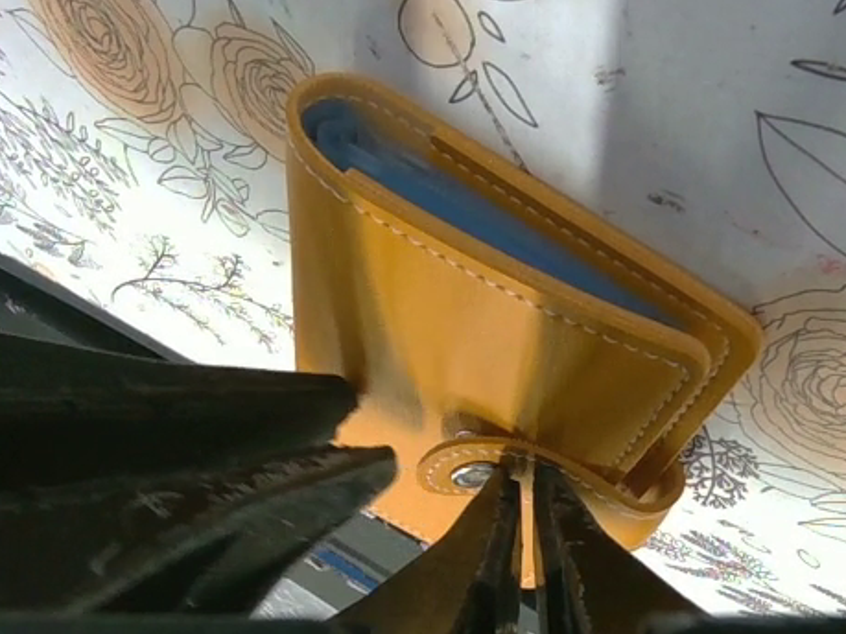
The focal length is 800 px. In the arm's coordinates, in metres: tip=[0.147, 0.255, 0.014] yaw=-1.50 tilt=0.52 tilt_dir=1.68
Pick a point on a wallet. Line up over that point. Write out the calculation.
Wallet: pixel (528, 343)
Where the gripper would land: (571, 421)
Gap right in the picture ≈ 0.001 m
Gap up in the picture ≈ 0.039 m
Picture right, in the arm's axes = (cos(yaw), sin(yaw)) = (cos(-1.50), sin(-1.50)) = (0.071, -0.997)
Picture up, in the arm's axes = (-sin(yaw), cos(yaw)) = (0.997, 0.071)
Move = gap right × picture right + gap up × picture up = 0.001 × (0.071, -0.997) + 0.039 × (0.997, 0.071) = (0.039, 0.002) m
New position = tip + move = (0.147, 0.255) + (0.039, 0.002) = (0.186, 0.257) m
Distance to move = √(0.039² + 0.002²) = 0.039 m
Lined up already (within 0.02 m)? 0.039 ≥ 0.02, so no
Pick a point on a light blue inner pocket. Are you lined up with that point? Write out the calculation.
Light blue inner pocket: pixel (391, 164)
Where the gripper would land: (571, 421)
Gap right in the picture ≈ -0.027 m
Gap up in the picture ≈ 0.055 m
Picture right, in the arm's axes = (cos(yaw), sin(yaw)) = (cos(-1.50), sin(-1.50)) = (0.071, -0.997)
Picture up, in the arm's axes = (-sin(yaw), cos(yaw)) = (0.997, 0.071)
Move = gap right × picture right + gap up × picture up = -0.027 × (0.071, -0.997) + 0.055 × (0.997, 0.071) = (0.053, 0.031) m
New position = tip + move = (0.147, 0.255) + (0.053, 0.031) = (0.200, 0.286) m
Distance to move = √(0.053² + 0.031²) = 0.061 m
Lined up (within 0.02 m)? 0.061 ≥ 0.02, so no
